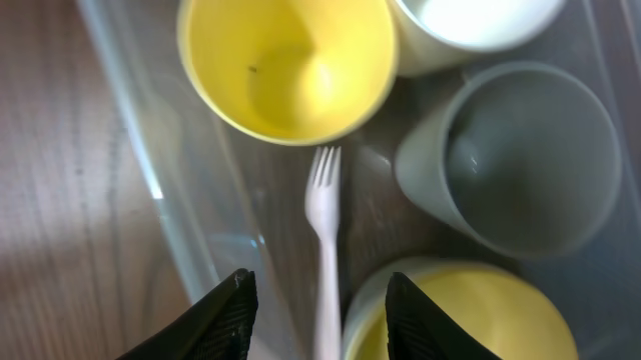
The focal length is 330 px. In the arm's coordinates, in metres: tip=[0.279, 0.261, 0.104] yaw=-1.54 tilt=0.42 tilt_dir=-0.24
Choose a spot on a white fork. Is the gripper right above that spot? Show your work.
White fork: pixel (324, 183)
Spot straight below the gripper: (296, 227)
Gap right in the picture ≈ 0.017 m
Gap up in the picture ≈ 0.028 m
Picture right, in the arm's axes = (cos(yaw), sin(yaw)) = (cos(-1.54), sin(-1.54)) = (0.031, -1.000)
Picture up, in the arm's axes = (-sin(yaw), cos(yaw)) = (1.000, 0.031)
Move = gap right · picture right + gap up · picture up = 0.017 · (0.031, -1.000) + 0.028 · (1.000, 0.031) = (0.029, -0.016) m
Target = tip + move = (0.279, 0.261) + (0.029, -0.016) = (0.308, 0.245) m
Length of the move = √(0.029² + (-0.016)²) = 0.033 m
Lined up (within 0.02 m)? 0.033 ≥ 0.02, so no
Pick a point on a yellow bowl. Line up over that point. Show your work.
Yellow bowl: pixel (290, 59)
Spot straight below the gripper: (296, 227)
Gap right in the picture ≈ -0.005 m
Gap up in the picture ≈ 0.105 m
Picture right, in the arm's axes = (cos(yaw), sin(yaw)) = (cos(-1.54), sin(-1.54)) = (0.031, -1.000)
Picture up, in the arm's axes = (-sin(yaw), cos(yaw)) = (1.000, 0.031)
Move = gap right · picture right + gap up · picture up = -0.005 · (0.031, -1.000) + 0.105 · (1.000, 0.031) = (0.105, 0.008) m
Target = tip + move = (0.279, 0.261) + (0.105, 0.008) = (0.384, 0.269) m
Length of the move = √(0.105² + 0.008²) = 0.105 m
Already lined up (within 0.02 m)? 0.105 ≥ 0.02, so no
